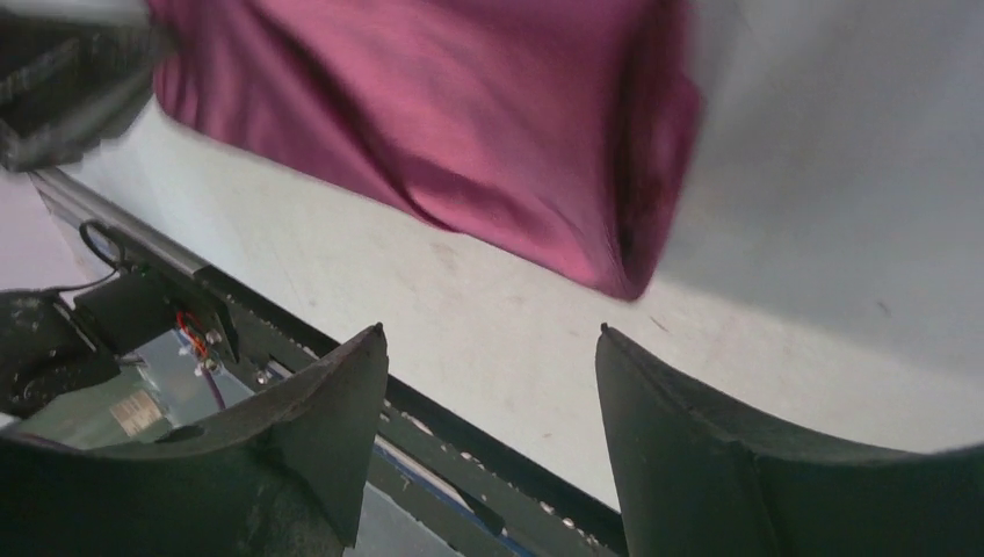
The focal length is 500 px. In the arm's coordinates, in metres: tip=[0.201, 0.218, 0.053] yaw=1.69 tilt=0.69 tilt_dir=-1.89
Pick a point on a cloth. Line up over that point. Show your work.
Cloth: at (497, 115)
Where the gripper would land: (564, 269)
Offset right in the image: about -0.029 m
Offset up in the image: about 0.050 m
Image right, in the arm's axes = (cos(yaw), sin(yaw)) = (cos(1.69), sin(1.69)) = (-0.119, 0.993)
Image up, in the arm's axes = (-sin(yaw), cos(yaw)) = (-0.993, -0.119)
Move = offset right * image right + offset up * image up = -0.029 * (-0.119, 0.993) + 0.050 * (-0.993, -0.119) = (-0.046, -0.035) m
Goal = tip + move = (0.201, 0.218) + (-0.046, -0.035) = (0.155, 0.183) m
Length of the move = sqrt((-0.046)^2 + (-0.035)^2) = 0.058 m
Lined up before moving (within 0.02 m)? 0.058 >= 0.02, so no
